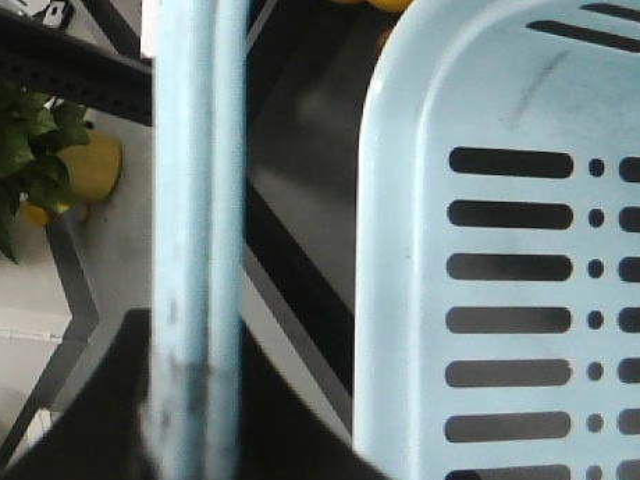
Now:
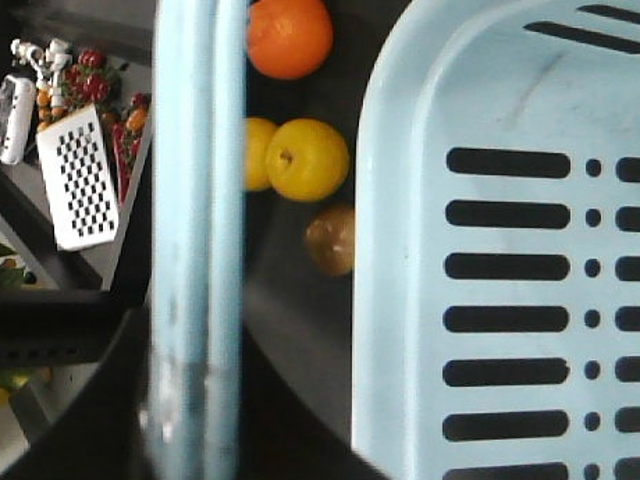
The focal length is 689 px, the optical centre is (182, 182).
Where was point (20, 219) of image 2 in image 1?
[110, 26]
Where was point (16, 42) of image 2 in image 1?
out of view
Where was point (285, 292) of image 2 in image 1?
[344, 96]
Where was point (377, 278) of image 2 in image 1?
moved
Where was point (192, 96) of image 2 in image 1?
moved
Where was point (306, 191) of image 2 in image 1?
out of view
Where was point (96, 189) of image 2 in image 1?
hidden
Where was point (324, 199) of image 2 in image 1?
hidden
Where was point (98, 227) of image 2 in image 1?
hidden
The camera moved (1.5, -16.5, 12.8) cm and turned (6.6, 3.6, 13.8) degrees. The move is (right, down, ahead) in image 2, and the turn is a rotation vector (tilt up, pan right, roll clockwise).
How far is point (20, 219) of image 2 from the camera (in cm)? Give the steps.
In image 1: (110, 26)
Lens distortion: small
With the camera's turn undone = (110, 26) rotated by (-6.6, -3.6, -13.8) degrees = (42, 132)
Shift in y = 132 - 219 = -87 px
Pixels from centre = 132 - 182 = -50 px
Depth = (focal length * move down - pixels from centre * move ahead) / shift = (689 * (-16.5) - (-50) * 12.8) / (-87) = (-11368.5 - (-640)) / (-87) = -10728.5 / (-87) = 123.3 cm
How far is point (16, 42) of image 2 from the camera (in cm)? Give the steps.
In image 1: out of view, so can't triangulate
Estimated depth ~ 136.4 cm
